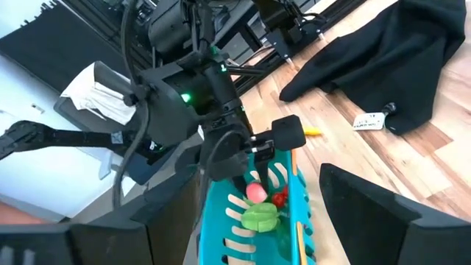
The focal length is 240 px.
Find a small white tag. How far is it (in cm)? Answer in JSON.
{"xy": [369, 121], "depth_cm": 42.1}
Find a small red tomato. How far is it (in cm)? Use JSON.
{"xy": [278, 199], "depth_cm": 42.5}
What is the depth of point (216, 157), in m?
0.26
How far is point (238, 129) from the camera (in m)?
0.28
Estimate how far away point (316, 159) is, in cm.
44.7
